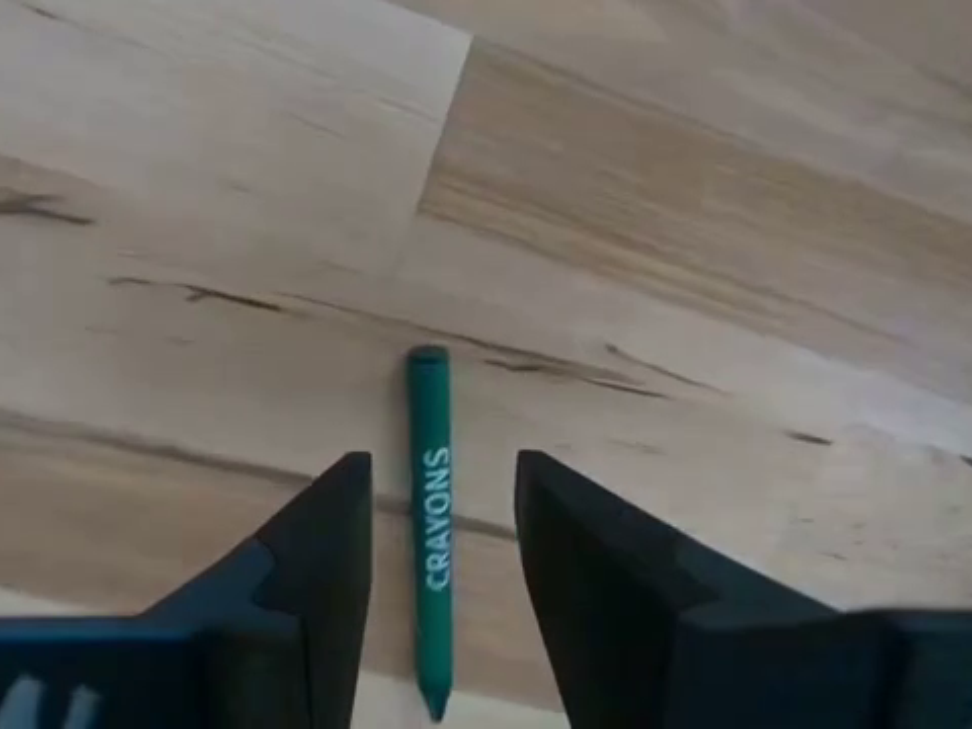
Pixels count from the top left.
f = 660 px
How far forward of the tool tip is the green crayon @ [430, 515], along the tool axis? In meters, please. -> 0.020
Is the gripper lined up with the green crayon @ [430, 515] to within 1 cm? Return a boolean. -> False
